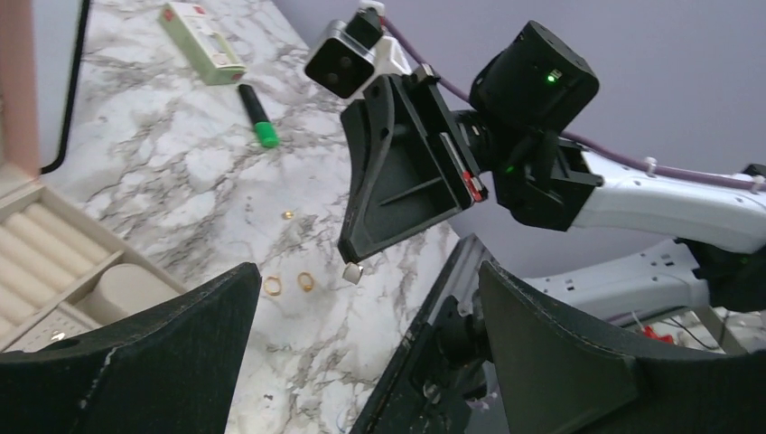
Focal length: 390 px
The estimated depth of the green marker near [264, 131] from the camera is 21.2 inches.
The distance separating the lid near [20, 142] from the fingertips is 9.7 inches.
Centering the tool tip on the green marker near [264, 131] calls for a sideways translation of 6.3 inches left.
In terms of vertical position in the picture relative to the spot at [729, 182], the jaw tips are further down.
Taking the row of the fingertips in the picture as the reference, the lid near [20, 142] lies above it.
